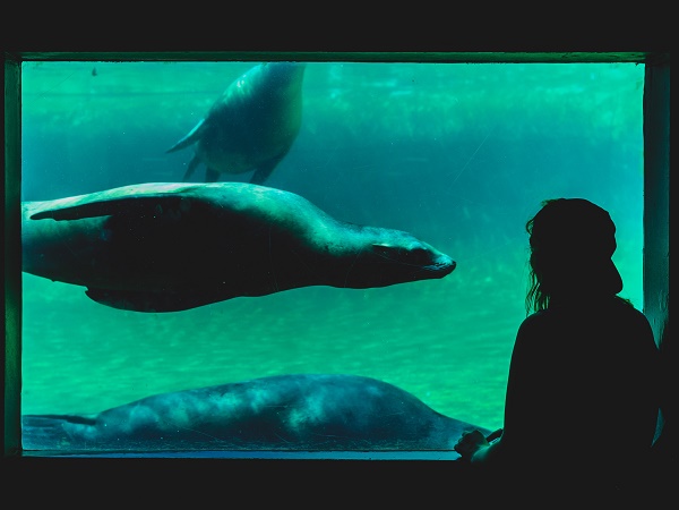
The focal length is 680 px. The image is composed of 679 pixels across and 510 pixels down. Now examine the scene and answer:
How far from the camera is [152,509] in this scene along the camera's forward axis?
2207 mm

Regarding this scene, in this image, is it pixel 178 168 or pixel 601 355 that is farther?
pixel 178 168

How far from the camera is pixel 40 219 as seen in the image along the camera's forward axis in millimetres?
3377

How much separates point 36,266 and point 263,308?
2009cm

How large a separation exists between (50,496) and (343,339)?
25155mm

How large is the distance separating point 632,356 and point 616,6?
1237mm

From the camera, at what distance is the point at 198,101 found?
761 inches

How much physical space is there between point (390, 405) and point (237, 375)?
14.4 metres

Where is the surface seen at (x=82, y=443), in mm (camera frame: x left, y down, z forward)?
(1134, 830, 3006)

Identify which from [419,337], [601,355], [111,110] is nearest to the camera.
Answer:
[601,355]

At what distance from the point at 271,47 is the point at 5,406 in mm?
1491

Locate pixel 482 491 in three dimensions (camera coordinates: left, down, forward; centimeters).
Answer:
(-45, 74, 215)

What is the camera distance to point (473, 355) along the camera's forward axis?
2178cm

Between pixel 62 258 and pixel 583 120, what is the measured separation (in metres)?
24.2

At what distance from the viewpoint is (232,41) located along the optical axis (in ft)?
7.25

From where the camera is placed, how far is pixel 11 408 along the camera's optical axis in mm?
2359

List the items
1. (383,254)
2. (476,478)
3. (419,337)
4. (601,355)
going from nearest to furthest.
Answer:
(601,355) → (476,478) → (383,254) → (419,337)

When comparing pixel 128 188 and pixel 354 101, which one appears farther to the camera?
pixel 354 101

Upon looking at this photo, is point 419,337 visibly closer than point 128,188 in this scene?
No

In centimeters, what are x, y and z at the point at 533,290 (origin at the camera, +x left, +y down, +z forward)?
(-60, 11, 211)

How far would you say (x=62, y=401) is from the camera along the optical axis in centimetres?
1444

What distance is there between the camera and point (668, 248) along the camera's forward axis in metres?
2.24

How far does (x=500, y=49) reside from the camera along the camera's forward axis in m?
2.21
